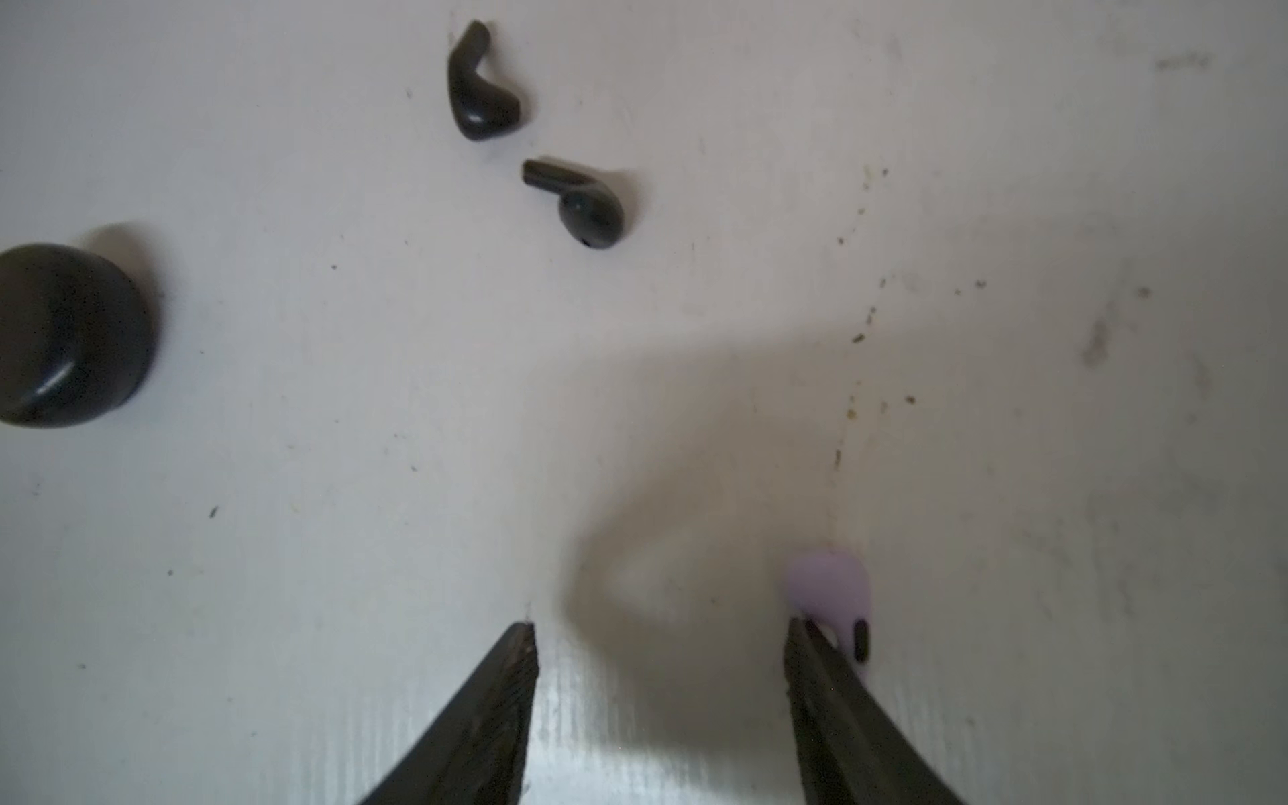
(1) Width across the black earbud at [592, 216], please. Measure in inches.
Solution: 0.4 inches.
